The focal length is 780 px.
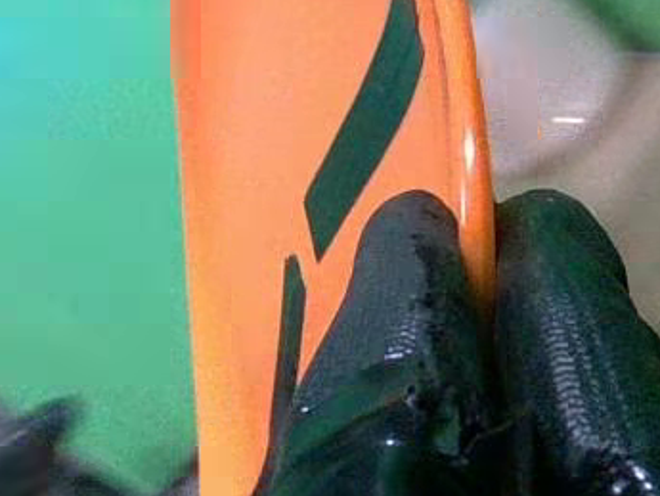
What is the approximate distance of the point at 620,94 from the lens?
0.421m

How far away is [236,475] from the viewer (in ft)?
0.817

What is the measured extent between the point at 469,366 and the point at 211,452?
210 mm

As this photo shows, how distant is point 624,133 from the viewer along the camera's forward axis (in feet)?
1.356

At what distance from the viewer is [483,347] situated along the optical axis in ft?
0.236

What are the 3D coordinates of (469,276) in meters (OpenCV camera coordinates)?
(0.014, 0.003, 0.079)

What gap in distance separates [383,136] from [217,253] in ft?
0.450

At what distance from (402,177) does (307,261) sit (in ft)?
0.172

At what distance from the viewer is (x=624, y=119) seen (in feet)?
1.381

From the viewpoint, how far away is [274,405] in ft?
0.718

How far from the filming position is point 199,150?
0.263 metres

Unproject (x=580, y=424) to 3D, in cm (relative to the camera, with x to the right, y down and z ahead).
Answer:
(2.0, 1.4, 6.0)

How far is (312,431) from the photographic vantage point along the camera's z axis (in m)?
0.064

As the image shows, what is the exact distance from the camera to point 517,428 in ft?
0.217

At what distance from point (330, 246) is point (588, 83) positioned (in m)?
0.305

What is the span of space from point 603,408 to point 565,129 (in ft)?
1.269

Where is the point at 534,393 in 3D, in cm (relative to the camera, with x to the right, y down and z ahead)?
(1.7, 1.2, 6.5)
